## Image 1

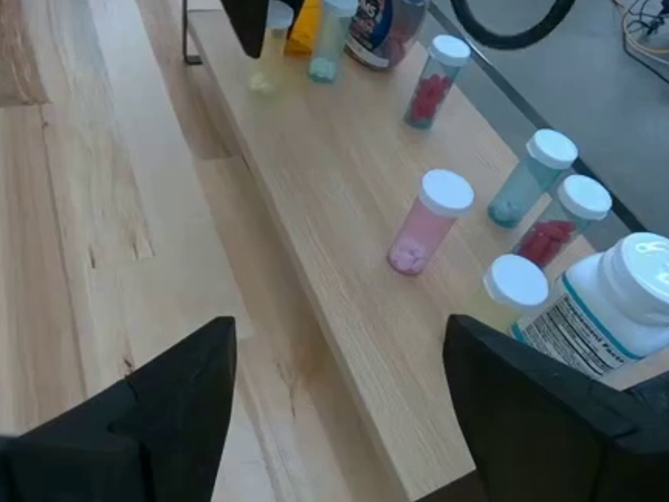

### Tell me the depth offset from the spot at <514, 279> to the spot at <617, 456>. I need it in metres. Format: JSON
{"result_m": -0.168}

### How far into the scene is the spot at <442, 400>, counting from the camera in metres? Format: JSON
{"result_m": 0.251}

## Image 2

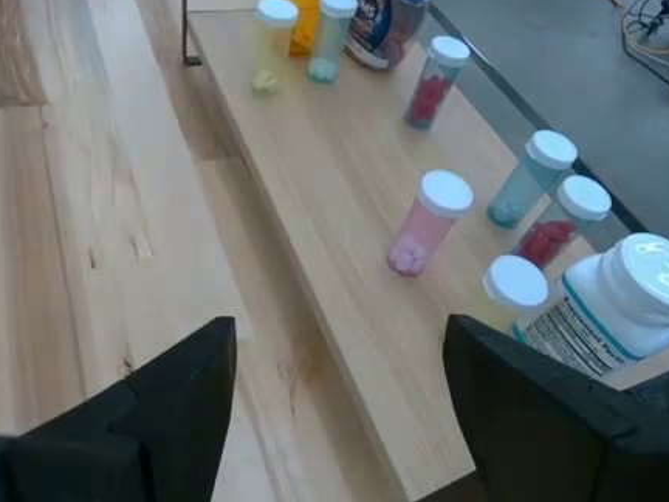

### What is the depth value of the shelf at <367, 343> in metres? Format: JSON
{"result_m": 0.261}

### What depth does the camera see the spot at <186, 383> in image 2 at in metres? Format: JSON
{"result_m": 0.071}

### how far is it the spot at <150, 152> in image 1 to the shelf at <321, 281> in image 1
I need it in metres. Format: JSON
{"result_m": 0.182}

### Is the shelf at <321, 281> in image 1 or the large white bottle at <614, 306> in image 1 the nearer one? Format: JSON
{"result": "large white bottle"}

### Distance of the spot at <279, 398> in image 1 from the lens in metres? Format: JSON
{"result_m": 0.278}

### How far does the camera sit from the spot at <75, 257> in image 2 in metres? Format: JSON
{"result_m": 0.299}

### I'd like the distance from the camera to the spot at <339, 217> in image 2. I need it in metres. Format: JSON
{"result_m": 0.309}

